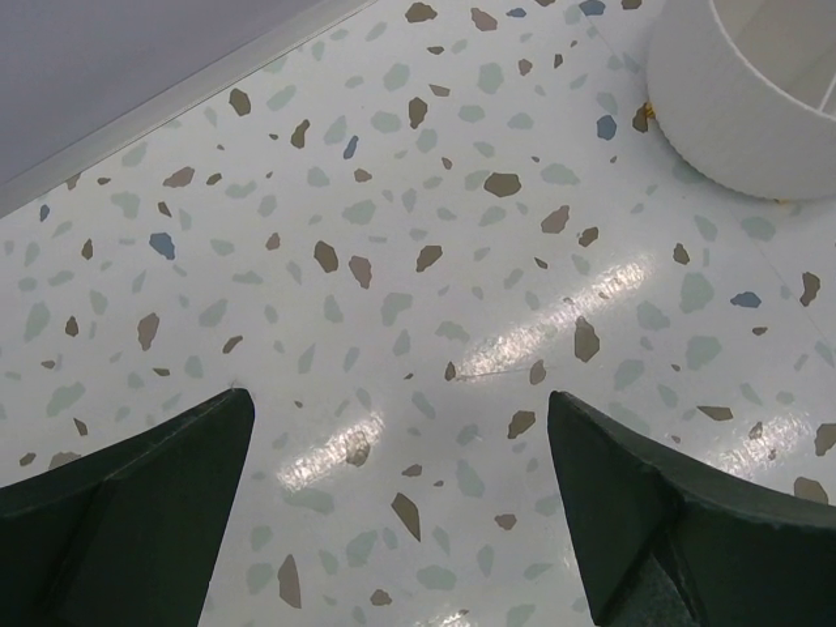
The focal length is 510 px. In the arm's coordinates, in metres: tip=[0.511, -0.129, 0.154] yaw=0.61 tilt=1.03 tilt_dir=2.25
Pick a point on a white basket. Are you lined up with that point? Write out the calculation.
White basket: at (741, 81)
Going straight down, the gripper lands at: (436, 407)
Gap right in the picture ≈ 0.135 m
Gap up in the picture ≈ 0.132 m
Picture right, in the arm's axes = (cos(yaw), sin(yaw)) = (cos(0.61), sin(0.61)) = (0.820, 0.573)
Picture up, in the arm's axes = (-sin(yaw), cos(yaw)) = (-0.573, 0.820)
Move = gap right × picture right + gap up × picture up = 0.135 × (0.820, 0.573) + 0.132 × (-0.573, 0.820) = (0.035, 0.186) m
Target = tip + move = (0.511, -0.129) + (0.035, 0.186) = (0.546, 0.057) m
Length of the move = √(0.035² + 0.186²) = 0.189 m
Lined up (within 0.02 m)? 0.189 ≥ 0.02, so no
